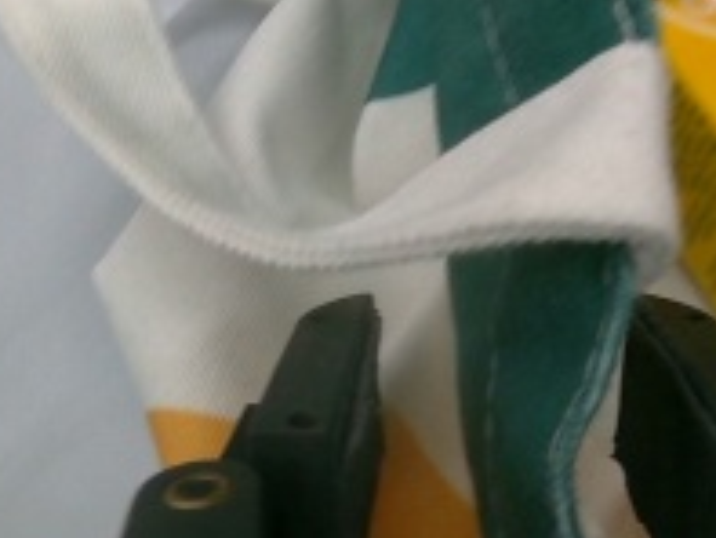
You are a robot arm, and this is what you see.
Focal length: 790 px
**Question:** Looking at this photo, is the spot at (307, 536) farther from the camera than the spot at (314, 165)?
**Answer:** No

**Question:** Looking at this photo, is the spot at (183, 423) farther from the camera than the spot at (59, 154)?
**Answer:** No

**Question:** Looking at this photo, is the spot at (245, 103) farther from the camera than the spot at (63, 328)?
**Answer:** No

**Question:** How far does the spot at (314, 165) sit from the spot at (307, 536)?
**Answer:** Around 3.3in

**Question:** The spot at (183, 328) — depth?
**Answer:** Around 4.7in

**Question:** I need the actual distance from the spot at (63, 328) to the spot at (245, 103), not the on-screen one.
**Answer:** Around 2.8in

